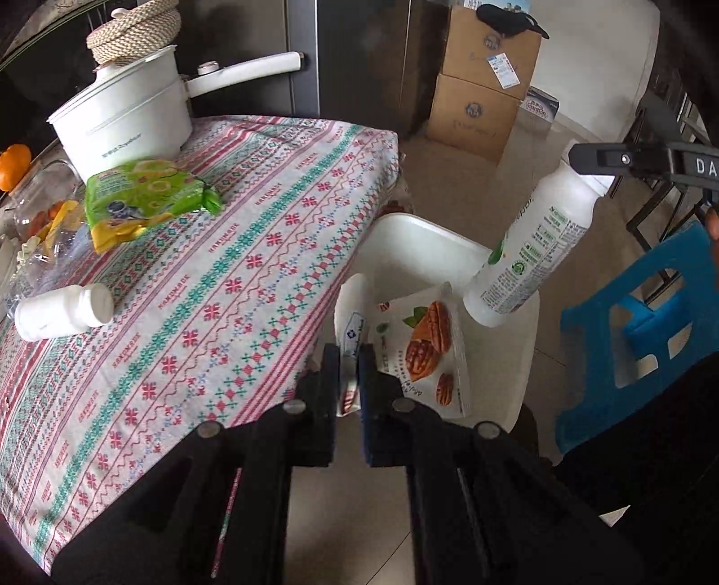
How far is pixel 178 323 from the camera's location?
19.3 centimetres

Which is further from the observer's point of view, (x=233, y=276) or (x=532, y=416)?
(x=532, y=416)

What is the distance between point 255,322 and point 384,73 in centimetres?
69.5

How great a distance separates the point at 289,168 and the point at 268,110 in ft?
1.116

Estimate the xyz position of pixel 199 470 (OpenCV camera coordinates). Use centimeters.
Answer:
(-3.5, 4.5, 4.8)

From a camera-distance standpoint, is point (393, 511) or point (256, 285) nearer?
point (256, 285)

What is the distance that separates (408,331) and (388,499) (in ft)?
1.294

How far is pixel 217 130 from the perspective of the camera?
1.216ft

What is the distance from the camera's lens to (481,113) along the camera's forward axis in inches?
31.45

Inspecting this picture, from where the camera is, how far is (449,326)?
0.148m

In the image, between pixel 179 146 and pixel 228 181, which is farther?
pixel 179 146

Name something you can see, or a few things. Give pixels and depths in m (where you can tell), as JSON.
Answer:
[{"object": "blue stool", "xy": [638, 333]}, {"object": "green snack bag", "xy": [144, 194], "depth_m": 0.226}, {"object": "small white pill bottle", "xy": [63, 313]}, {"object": "pecan snack packet", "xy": [423, 347], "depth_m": 0.140}, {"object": "white bin", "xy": [427, 234], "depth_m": 0.331}, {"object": "white pot", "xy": [126, 122]}]

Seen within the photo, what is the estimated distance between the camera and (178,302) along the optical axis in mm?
204

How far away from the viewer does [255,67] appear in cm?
32.8

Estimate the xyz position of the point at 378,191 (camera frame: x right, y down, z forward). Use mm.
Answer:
(32, -96, 277)

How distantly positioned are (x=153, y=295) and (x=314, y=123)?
1.072 ft

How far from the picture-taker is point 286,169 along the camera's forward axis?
300 mm

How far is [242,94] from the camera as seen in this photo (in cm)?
49.6
